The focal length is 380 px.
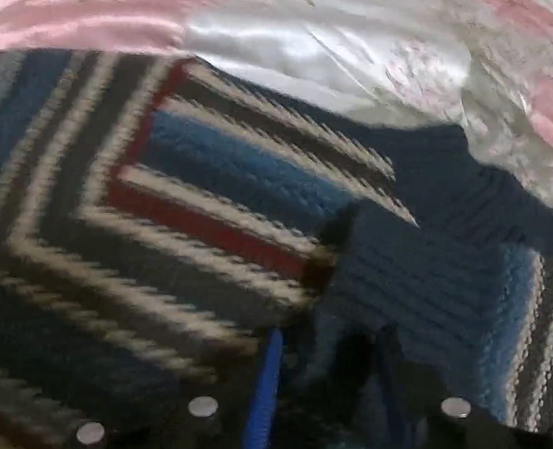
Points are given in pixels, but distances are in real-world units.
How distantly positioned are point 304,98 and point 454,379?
0.508ft

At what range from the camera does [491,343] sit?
0.139 meters

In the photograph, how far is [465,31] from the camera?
0.868ft

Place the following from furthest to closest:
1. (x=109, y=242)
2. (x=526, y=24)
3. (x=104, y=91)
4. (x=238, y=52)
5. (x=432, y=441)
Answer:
(x=526, y=24), (x=238, y=52), (x=104, y=91), (x=109, y=242), (x=432, y=441)

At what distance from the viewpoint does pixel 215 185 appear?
0.504 feet

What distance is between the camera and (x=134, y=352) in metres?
0.116

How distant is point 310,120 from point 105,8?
16.1cm

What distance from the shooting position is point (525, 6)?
34.0 centimetres

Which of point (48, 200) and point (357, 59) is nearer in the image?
point (48, 200)

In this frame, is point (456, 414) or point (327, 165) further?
point (327, 165)

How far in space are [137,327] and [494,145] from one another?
21.9 cm

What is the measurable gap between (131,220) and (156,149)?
3.5 centimetres

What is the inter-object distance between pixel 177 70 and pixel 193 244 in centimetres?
9.7

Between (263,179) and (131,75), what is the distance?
9.2cm

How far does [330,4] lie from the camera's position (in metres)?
0.238

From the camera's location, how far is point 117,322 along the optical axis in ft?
0.393

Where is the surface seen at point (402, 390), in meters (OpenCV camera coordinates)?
(0.030, 0.041, 0.082)

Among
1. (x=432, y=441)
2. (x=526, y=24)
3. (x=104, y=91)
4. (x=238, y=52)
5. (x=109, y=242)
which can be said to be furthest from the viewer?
(x=526, y=24)

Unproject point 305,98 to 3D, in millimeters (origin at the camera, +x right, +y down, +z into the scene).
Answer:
(14, -67, 193)

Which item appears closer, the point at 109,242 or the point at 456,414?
the point at 456,414

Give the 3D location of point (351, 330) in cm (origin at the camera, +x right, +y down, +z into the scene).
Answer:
(2.7, 3.9, 13.3)

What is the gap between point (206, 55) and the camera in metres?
0.194

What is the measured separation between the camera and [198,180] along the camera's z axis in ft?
0.502
